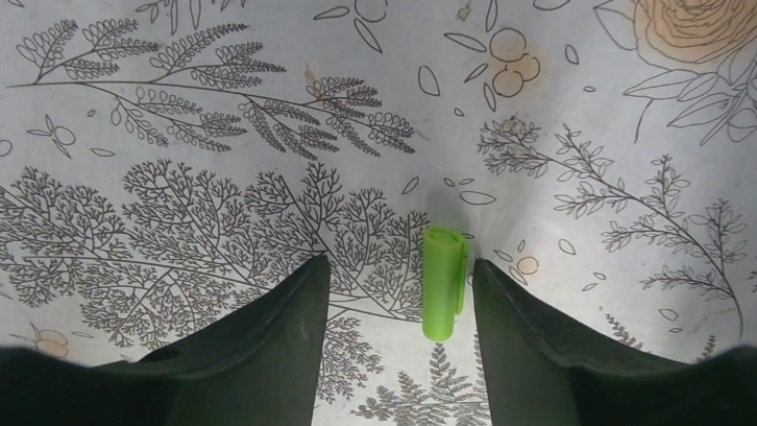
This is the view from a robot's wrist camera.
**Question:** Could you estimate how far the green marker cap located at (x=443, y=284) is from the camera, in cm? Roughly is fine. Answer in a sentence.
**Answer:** Along the camera's viewing axis, the green marker cap located at (x=443, y=284) is 14 centimeters out.

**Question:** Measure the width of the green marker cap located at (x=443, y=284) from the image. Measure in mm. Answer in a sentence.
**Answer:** The estimated width of the green marker cap located at (x=443, y=284) is 14 millimeters.

